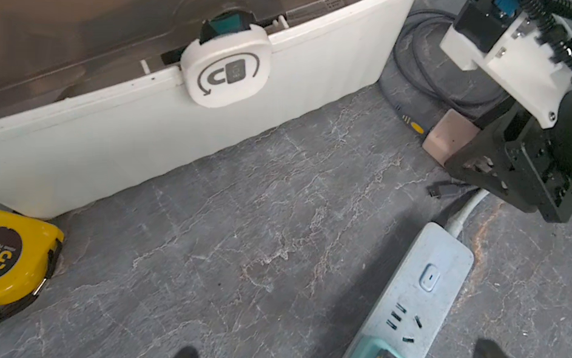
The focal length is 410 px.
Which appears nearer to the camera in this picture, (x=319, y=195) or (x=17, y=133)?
(x=17, y=133)

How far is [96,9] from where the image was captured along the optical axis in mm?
187

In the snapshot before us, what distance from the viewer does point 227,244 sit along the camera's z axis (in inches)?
13.05

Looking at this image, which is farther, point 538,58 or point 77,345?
point 77,345

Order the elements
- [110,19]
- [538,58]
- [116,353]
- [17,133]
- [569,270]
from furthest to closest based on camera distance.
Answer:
[569,270]
[116,353]
[538,58]
[17,133]
[110,19]

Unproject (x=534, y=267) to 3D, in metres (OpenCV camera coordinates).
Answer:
(0.211, 0.070, 0.329)

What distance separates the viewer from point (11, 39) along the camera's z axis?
0.185 m

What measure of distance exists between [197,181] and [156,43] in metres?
0.153

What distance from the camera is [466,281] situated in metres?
0.323

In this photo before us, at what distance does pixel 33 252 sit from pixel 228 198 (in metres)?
0.134

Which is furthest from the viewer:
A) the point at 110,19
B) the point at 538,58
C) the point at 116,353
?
the point at 116,353

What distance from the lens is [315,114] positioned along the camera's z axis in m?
0.376

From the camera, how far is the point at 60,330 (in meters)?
0.309

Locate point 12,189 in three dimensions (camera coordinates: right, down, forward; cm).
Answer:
(-16.3, 0.4, 26.9)

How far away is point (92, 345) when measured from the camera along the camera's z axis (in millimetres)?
306

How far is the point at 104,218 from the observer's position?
33.6cm

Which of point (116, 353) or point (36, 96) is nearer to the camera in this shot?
point (36, 96)

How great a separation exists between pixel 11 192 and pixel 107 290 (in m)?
0.090

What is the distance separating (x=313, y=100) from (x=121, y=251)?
0.187 meters

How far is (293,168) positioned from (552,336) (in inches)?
9.53

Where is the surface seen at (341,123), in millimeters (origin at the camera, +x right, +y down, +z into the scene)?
(54, -50, 374)

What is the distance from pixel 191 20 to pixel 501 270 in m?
0.296

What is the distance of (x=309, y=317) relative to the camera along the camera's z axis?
312 mm
